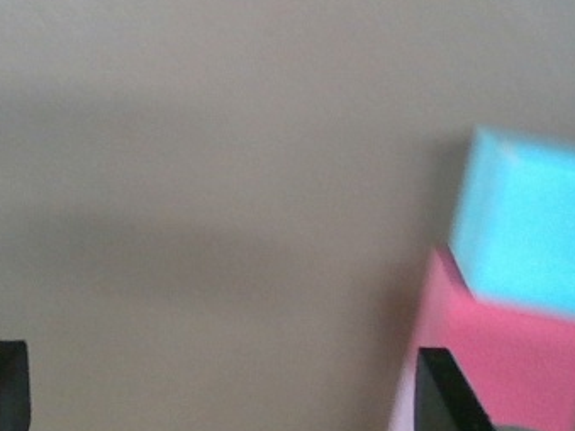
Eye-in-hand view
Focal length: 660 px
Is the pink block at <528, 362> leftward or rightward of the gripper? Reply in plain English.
To bring the tool in line with the pink block at <528, 362>, nudge it right.

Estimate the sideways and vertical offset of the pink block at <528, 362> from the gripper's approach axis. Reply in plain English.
The alignment correction needed for the pink block at <528, 362> in the gripper frame is 12 centimeters right and 4 centimeters down.

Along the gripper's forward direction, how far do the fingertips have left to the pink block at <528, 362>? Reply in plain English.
To be level with the pink block at <528, 362>, the gripper must still advance 10 centimeters.

